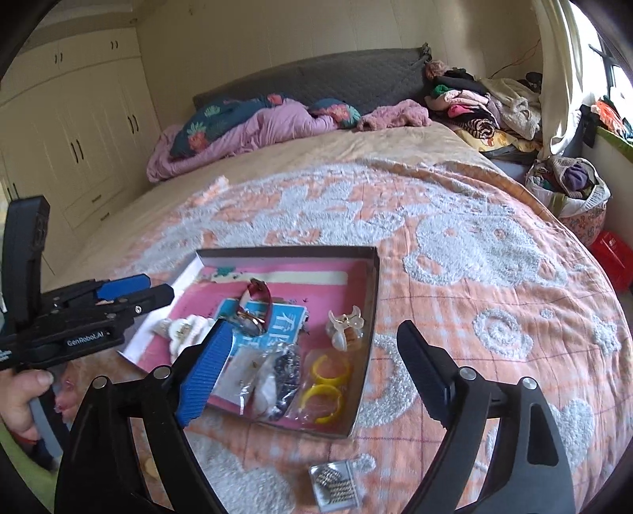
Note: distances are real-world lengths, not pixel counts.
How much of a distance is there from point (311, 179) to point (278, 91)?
154.7 centimetres

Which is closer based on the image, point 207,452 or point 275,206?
point 207,452

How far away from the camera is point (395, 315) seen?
25.1cm

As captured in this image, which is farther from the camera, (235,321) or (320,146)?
(320,146)

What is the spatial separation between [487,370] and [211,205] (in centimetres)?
73.0

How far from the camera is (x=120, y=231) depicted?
801 mm

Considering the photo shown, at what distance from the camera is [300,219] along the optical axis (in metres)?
0.470

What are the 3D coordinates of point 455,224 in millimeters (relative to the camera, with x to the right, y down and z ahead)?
(242, -60, 363)

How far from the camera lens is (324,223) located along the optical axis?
0.446m

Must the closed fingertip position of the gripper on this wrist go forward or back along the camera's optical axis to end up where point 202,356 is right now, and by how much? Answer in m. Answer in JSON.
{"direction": "back", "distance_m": 0.044}

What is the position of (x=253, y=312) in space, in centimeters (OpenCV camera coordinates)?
(-7.6, 6.6, 29.3)

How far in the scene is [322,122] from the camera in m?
1.284

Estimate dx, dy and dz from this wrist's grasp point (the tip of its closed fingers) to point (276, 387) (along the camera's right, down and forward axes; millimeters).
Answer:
(-34, 73, 57)

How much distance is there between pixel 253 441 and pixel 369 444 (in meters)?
0.103

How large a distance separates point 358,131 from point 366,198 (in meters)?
0.894

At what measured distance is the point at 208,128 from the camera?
1249 millimetres

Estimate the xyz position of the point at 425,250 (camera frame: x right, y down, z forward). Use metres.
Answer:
(0.160, -0.013, 0.326)

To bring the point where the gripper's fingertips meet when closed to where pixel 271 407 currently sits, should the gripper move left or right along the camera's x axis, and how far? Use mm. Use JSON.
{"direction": "left", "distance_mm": 36}

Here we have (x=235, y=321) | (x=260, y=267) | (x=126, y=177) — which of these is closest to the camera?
(x=235, y=321)

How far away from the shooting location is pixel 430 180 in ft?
1.695

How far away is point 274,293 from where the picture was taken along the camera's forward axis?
1.047 feet

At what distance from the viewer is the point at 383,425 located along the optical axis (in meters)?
0.162

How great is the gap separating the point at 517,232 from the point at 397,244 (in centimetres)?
22.1

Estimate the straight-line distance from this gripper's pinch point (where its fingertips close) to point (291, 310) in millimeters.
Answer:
162

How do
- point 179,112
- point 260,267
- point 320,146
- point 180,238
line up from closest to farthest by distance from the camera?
point 260,267 < point 180,238 < point 320,146 < point 179,112

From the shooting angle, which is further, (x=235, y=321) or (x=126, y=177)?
(x=126, y=177)

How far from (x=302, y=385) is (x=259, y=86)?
2200 mm
